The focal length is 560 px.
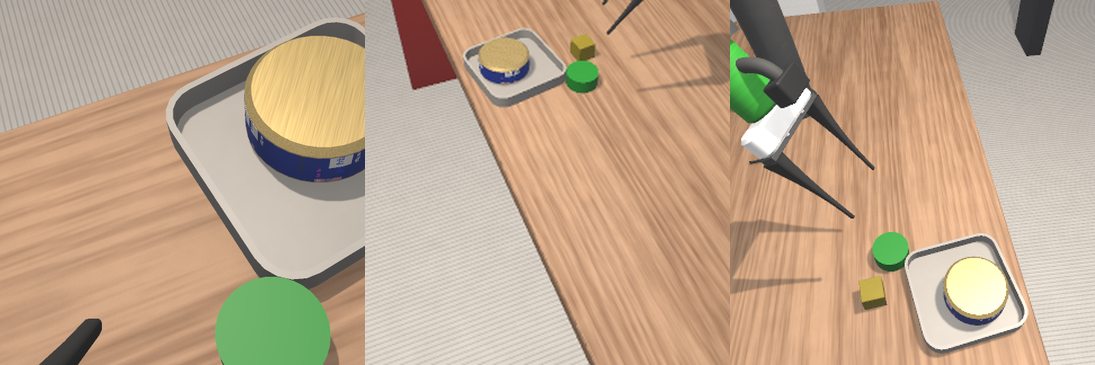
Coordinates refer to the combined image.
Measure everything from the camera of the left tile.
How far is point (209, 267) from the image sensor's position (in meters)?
0.300

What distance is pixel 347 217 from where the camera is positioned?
0.300 metres

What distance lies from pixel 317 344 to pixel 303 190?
3.66 inches

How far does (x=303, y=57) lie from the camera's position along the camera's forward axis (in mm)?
313

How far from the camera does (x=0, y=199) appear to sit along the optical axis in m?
0.338

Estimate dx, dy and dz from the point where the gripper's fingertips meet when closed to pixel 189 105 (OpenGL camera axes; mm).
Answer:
(-10, 85, -199)

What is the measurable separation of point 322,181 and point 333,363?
0.320 feet

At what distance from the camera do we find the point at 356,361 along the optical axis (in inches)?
10.48

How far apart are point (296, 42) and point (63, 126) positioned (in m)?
0.152

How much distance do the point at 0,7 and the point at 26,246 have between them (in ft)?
4.311

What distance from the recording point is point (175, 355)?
0.280 meters

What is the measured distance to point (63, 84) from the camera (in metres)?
1.330

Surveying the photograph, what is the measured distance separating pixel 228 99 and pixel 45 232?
13.5cm

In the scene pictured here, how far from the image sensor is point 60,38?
140.3cm

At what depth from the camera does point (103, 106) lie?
36.2 cm

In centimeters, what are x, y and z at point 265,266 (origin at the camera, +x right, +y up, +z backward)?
(4.1, -4.2, -27.4)

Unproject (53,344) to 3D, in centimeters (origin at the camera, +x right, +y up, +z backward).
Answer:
(-6.5, -8.2, -29.1)

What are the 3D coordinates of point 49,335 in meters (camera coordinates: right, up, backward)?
(-0.068, -0.079, -0.294)

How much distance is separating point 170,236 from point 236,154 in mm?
63
